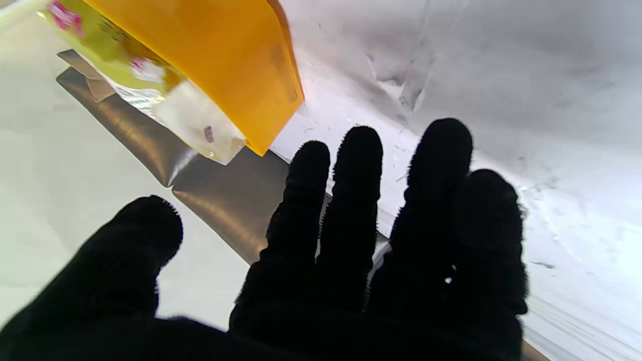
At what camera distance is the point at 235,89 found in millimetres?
155

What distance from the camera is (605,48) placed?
74 millimetres

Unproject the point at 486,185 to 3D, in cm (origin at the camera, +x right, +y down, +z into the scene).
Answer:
(4.2, 0.0, 6.8)

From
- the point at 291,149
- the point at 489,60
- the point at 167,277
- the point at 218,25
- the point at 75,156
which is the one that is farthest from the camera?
the point at 75,156

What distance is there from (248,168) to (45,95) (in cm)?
48.9

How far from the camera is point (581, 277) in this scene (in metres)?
0.171

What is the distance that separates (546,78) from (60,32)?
0.907 feet

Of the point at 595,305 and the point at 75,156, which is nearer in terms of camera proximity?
the point at 595,305

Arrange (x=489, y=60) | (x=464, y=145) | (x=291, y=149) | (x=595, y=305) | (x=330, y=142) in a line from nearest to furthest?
(x=464, y=145)
(x=489, y=60)
(x=595, y=305)
(x=330, y=142)
(x=291, y=149)

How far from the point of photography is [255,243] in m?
0.492

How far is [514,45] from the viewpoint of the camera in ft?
0.292

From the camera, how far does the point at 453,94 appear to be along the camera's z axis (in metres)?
0.122

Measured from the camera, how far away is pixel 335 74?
172 millimetres

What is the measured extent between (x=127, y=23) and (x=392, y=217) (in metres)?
0.305

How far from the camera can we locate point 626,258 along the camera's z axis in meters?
0.131

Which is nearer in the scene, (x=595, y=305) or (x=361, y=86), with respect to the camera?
(x=361, y=86)

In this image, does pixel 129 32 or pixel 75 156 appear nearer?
pixel 129 32

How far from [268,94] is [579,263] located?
21.7cm

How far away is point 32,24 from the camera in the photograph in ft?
2.139

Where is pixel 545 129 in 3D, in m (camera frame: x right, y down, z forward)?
(0.089, -0.022, 0.106)

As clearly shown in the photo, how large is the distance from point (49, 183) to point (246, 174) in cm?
38.0

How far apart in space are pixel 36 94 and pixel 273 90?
72.3 cm

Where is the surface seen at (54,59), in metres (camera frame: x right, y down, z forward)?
(-0.606, -0.288, 0.618)
